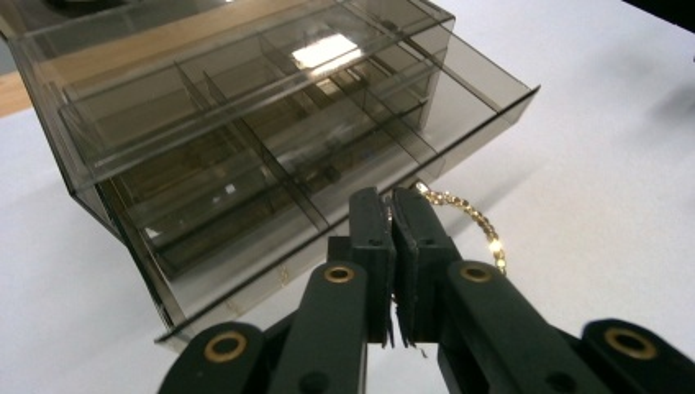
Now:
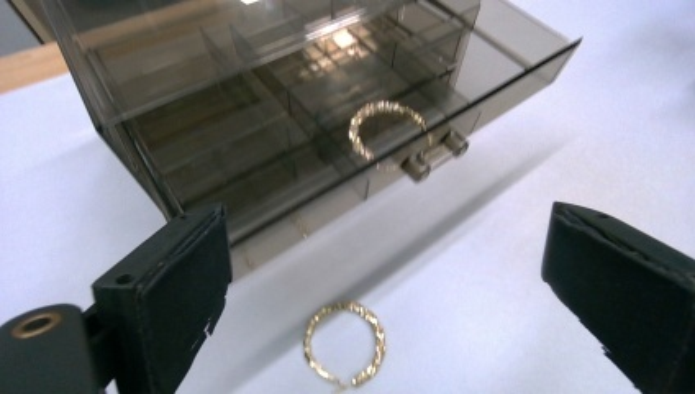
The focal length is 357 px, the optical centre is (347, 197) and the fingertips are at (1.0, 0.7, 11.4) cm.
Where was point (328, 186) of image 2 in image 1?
[307, 240]
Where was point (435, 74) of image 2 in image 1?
[402, 112]
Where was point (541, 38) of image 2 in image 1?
[506, 83]
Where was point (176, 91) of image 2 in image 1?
[153, 150]
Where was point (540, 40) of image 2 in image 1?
[505, 84]
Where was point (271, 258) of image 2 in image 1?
[257, 304]
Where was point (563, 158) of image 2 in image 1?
[530, 187]
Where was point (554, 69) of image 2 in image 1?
[518, 112]
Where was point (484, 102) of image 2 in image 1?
[450, 151]
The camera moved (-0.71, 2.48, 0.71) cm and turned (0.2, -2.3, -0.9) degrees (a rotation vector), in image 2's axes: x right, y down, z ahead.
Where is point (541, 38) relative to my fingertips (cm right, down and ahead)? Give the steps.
In image 1: (506, 83)
Lens distortion: small
With the camera's turn undone = (506, 83) rotated by (-0.2, 2.3, 0.9) degrees = (525, 85)
Parallax in y = 85 - 38 = 47 px
Pixels from centre = 85 - 197 = -112 px
Depth = (focal length * move down - pixels from centre * move ahead) / parallax = (357 * 2.48 - (-112) * 0.71) / 47 = (885.36 - (-79.52)) / 47 = 964.88 / 47 = 20.5 cm
Right of the camera ~ 11.3 cm
Down from the camera ~ -9.2 cm
Offset = (right, down, depth) - fingertips = (11.3, -9.2, 20.5) - (1.0, 0.7, 11.4) = (10.3, -9.9, 9.1) cm
Would closing now pinch that exact spot? no
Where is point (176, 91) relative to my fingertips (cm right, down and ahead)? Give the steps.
In image 1: (153, 150)
Lens distortion: small
With the camera's turn undone = (153, 150) rotated by (-0.2, 2.3, 0.9) degrees = (172, 149)
Parallax in y = 149 - 91 = 58 px
Pixels from centre = 149 - 197 = -48 px
Depth = (focal length * move down - pixels from centre * move ahead) / parallax = (357 * 2.48 - (-48) * 0.71) / 58 = (885.36 - (-34.08)) / 58 = 919.44 / 58 = 15.9 cm
Right of the camera = (x - centre x) * depth / focal length = (176 - 347) * 15.9 / 357 = -7.6 cm
Down from the camera = (y - centre y) * depth / focal length = (91 - 197) * 15.9 / 357 = -4.7 cm
Offset = (right, down, depth) - fingertips = (-7.6, -4.7, 15.9) - (1.0, 0.7, 11.4) = (-8.6, -5.4, 4.5) cm
Would closing now pinch that exact spot? no
